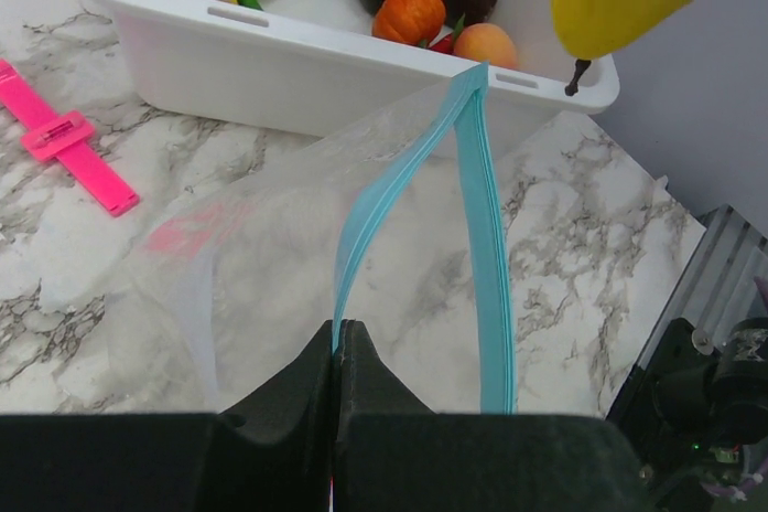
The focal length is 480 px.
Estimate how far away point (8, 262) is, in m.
0.344
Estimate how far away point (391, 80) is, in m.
0.360
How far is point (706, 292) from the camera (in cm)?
55.8
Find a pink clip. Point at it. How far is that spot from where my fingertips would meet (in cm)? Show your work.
Where the fingertips would meet: at (340, 330), depth ≈ 14.9 cm
Pink clip: at (58, 132), depth ≈ 37.4 cm
Forward = object depth - fingertip depth = 37.4 - 14.9 = 22.5 cm
Right of the fingertips ≈ -23.4 cm
Down from the fingertips ≈ -12.7 cm
Distance = sqrt(forward^2 + right^2 + down^2) = sqrt(22.5^2 + (-23.4)^2 + (-12.7)^2) = 34.9 cm
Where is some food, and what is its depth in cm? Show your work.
Pixel: (484, 43)
Opposite edges: (460, 36), (515, 50)
Size in the image = sqrt((515 - 460)^2 + (50 - 36)^2) = 57 px
Real size ≈ 6.1 cm
Depth = focal length * real size / size in the image = 480 * 6.1 / 57 = 51.4 cm
